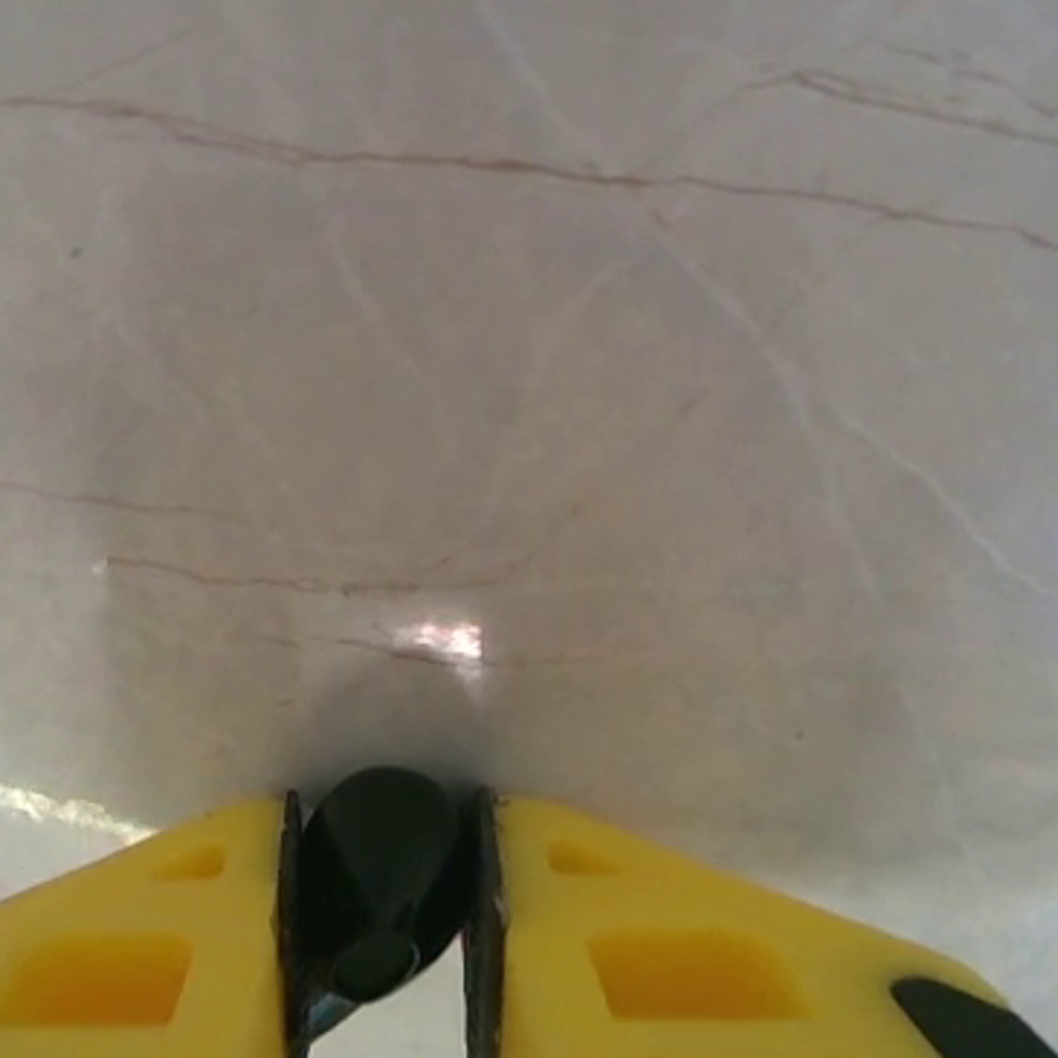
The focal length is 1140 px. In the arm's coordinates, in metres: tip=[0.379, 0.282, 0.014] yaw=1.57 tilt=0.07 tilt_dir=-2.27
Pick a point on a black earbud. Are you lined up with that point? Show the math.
Black earbud: at (384, 850)
Going straight down, the gripper lands at: (387, 862)
Error right in the picture: about 0.000 m
Error up in the picture: about 0.007 m
Picture right, in the arm's axes = (cos(yaw), sin(yaw)) = (cos(1.57), sin(1.57)) = (0.001, 1.000)
Picture up, in the arm's axes = (-sin(yaw), cos(yaw)) = (-1.000, 0.001)
Move = error right * picture right + error up * picture up = 0.000 * (0.001, 1.000) + 0.007 * (-1.000, 0.001) = (-0.007, 0.000) m
New position = tip + move = (0.379, 0.282) + (-0.007, 0.000) = (0.372, 0.282) m
Length of the move = sqrt((-0.007)^2 + 0.000^2) = 0.007 m
Lined up (within 0.02 m)? 0.007 < 0.02, so yes
